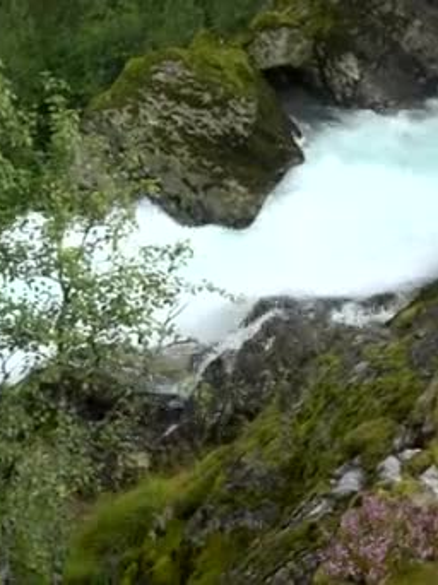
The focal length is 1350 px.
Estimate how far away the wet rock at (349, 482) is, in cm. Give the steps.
Edges: (330, 492), (364, 476)
Actual size ≈ 26.0 cm
Size in the image = √((364 − 330)² + (492 − 476)²) = 38 px
Distance = focal length × actual size ÷ size in the image = 1350 × 26.0 ÷ 38 = 923.7 cm
